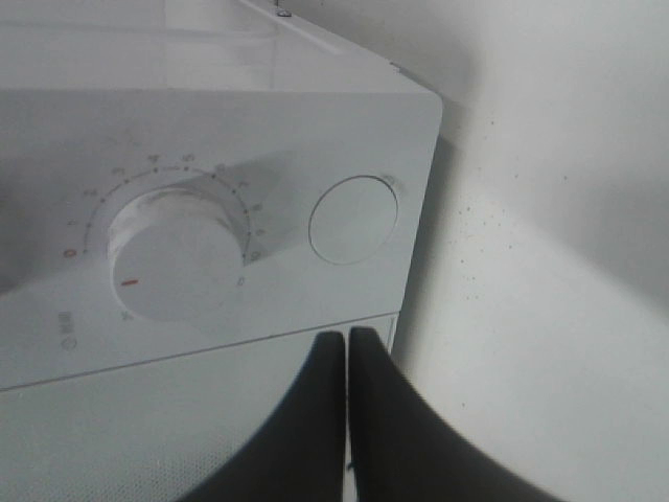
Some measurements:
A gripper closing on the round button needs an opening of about 0.03 m.
